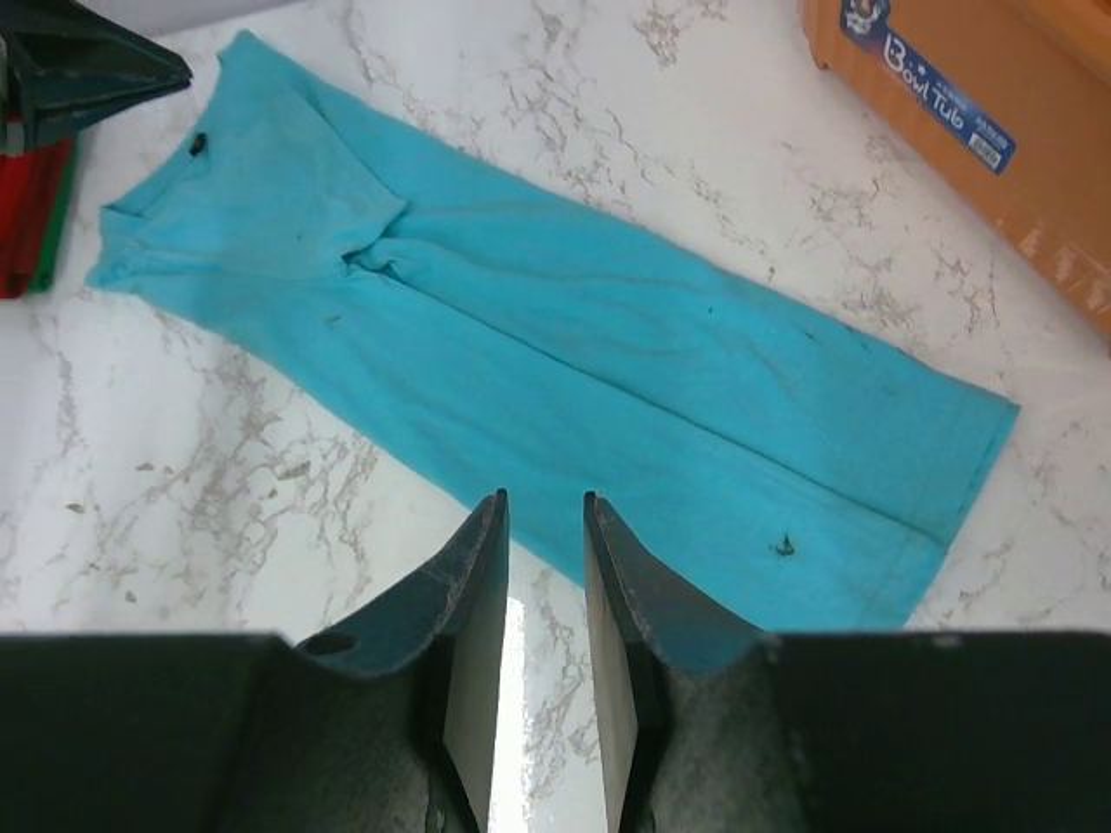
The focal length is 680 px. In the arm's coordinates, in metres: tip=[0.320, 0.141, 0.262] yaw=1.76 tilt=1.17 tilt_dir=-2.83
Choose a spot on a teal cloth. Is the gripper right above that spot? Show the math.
Teal cloth: pixel (507, 334)
Going straight down, the gripper lands at: (668, 576)
Error right in the picture ≈ -0.094 m
Error up in the picture ≈ 0.153 m
Picture right, in the arm's axes = (cos(yaw), sin(yaw)) = (cos(1.76), sin(1.76)) = (-0.188, 0.982)
Picture up, in the arm's axes = (-sin(yaw), cos(yaw)) = (-0.982, -0.188)
Move = error right · picture right + error up · picture up = -0.094 · (-0.188, 0.982) + 0.153 · (-0.982, -0.188) = (-0.133, -0.121) m
Target = tip + move = (0.320, 0.141) + (-0.133, -0.121) = (0.187, 0.020) m
Length of the move = √((-0.133)² + (-0.121)²) = 0.180 m
Lined up (within 0.02 m)? 0.180 ≥ 0.02, so no
